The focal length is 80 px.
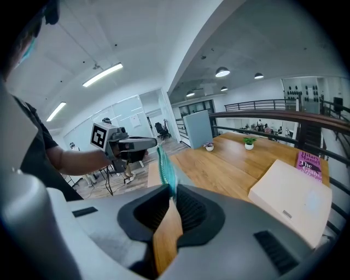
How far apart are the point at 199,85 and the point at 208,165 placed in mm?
5780

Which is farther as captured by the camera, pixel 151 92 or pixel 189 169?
pixel 151 92

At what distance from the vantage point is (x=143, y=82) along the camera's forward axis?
256.0 cm

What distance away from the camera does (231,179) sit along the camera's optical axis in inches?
13.57

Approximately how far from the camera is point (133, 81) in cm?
245.0

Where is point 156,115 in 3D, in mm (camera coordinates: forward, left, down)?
(5699, 1346, -1980)

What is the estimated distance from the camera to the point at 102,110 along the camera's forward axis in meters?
2.46

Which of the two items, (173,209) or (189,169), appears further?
(189,169)

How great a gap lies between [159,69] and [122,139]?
3.63m

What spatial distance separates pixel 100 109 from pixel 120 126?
1.12 metres

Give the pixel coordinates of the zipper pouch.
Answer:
(164,163)

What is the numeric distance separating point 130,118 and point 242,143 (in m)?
3.31

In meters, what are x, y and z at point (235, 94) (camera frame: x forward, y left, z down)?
(4.976, -4.710, -3.772)

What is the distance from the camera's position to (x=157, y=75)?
258.0cm

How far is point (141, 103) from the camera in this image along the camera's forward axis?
2814 millimetres

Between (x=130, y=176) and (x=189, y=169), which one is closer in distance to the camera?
(x=189, y=169)

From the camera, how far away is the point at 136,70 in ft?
7.59

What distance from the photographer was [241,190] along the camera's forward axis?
272 mm
